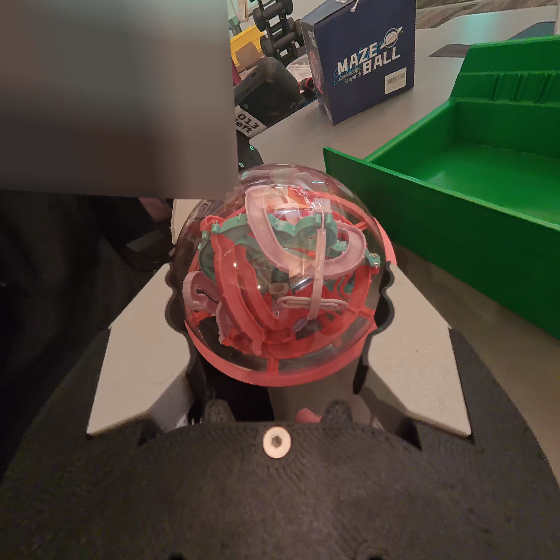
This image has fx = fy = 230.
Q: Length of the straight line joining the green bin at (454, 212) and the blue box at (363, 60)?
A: Estimated: 0.454 m.
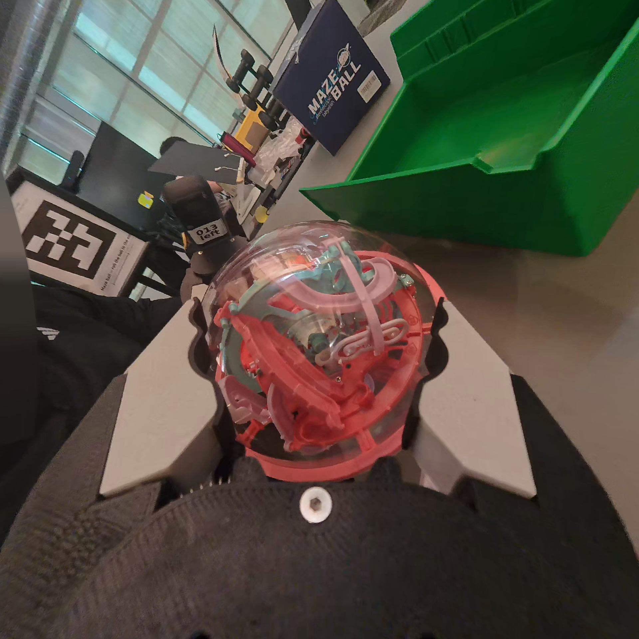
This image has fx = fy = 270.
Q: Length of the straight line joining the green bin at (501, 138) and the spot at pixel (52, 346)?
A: Estimated: 0.558 m.
